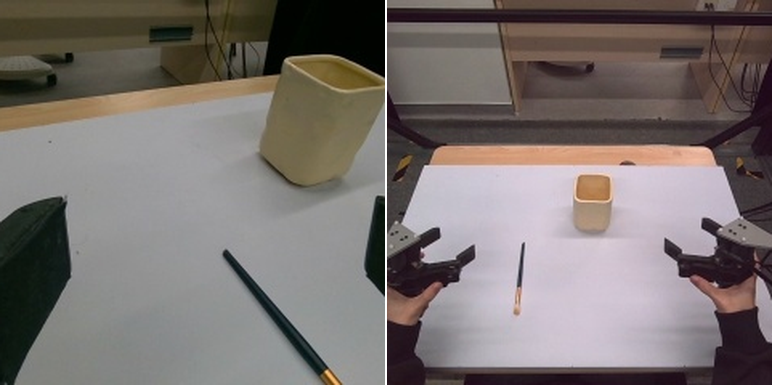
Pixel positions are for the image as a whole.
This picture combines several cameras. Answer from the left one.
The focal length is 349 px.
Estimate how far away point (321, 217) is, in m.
0.330
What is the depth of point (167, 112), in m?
0.457
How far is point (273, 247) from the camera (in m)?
0.293
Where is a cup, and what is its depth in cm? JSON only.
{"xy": [323, 119], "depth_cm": 30.6}
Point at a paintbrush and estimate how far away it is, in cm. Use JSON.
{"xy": [278, 316], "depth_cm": 23.8}
